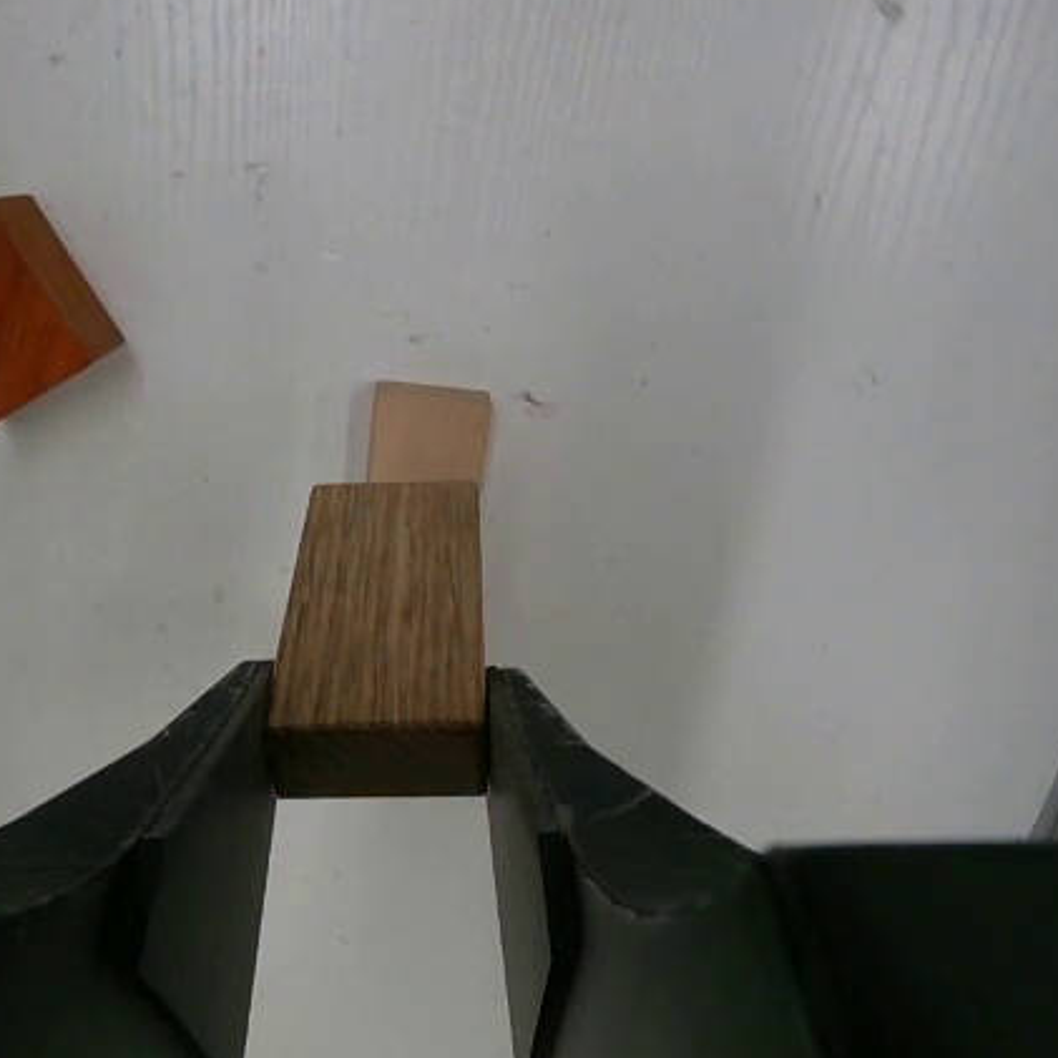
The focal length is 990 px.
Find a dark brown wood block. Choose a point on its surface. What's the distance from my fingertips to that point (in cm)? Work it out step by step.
Where the fingertips would meet: at (378, 684), depth ≈ 14.9 cm
Dark brown wood block: at (388, 601), depth ≈ 14.8 cm
Ahead = object depth − fingertip depth = 14.8 − 14.9 = -0.1 cm
Right of the fingertips ≈ 0.2 cm
Down from the fingertips ≈ -1.2 cm
Distance = √(ahead² + right² + down²) = √((-0.1)² + 0.2² + (-1.2)²) = 1.2 cm
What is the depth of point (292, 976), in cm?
34.1
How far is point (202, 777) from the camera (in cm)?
9.8
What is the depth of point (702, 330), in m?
0.252
